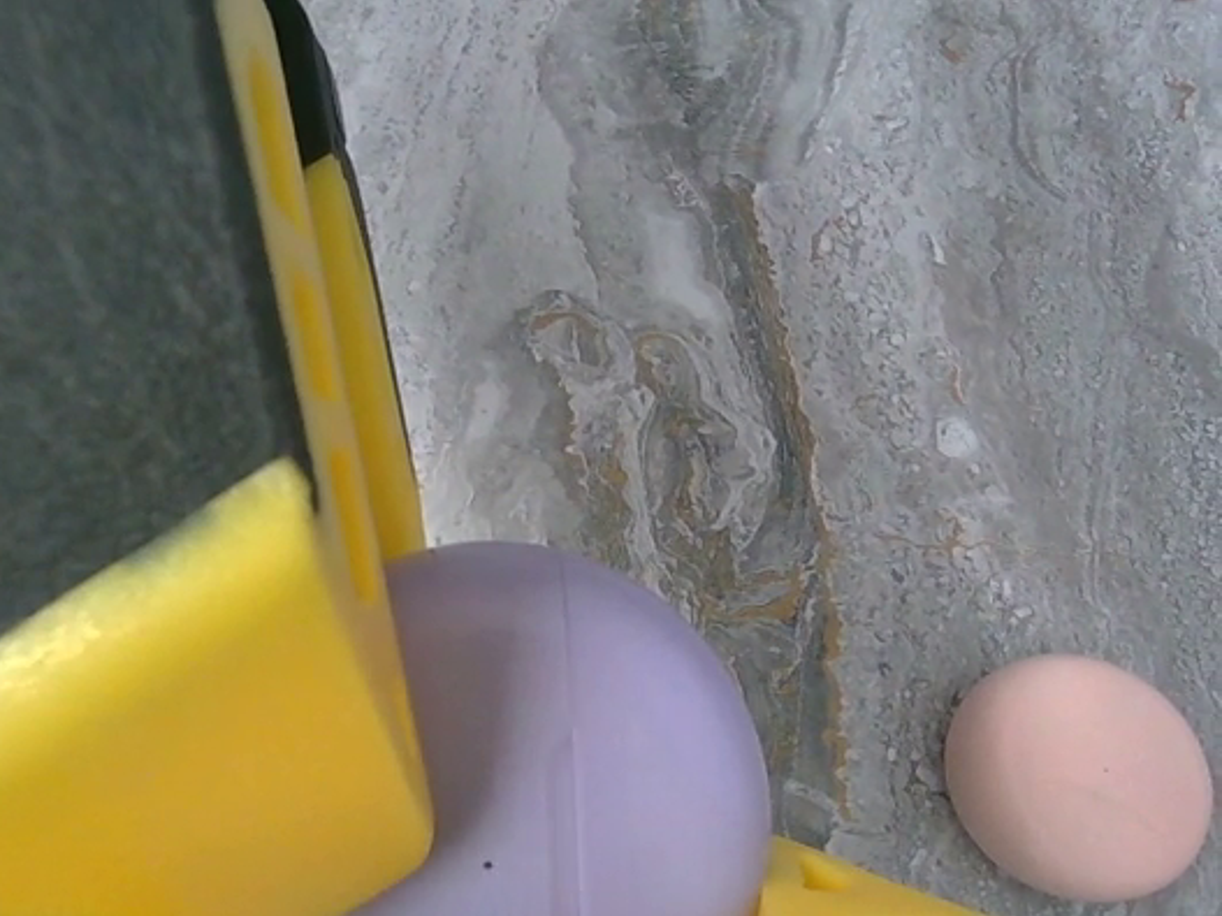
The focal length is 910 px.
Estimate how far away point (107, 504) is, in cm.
4.5
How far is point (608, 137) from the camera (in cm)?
25.1
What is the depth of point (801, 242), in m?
0.239
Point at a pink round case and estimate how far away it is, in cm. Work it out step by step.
Position in the image: (1079, 778)
Endpoints: (1079, 657), (1079, 900)
Apparent size = 900 − 657 = 243 px
Actual size ≈ 4.8 cm
Depth = focal length × actual size ÷ apparent size = 910 × 4.8 ÷ 243 = 18.0 cm
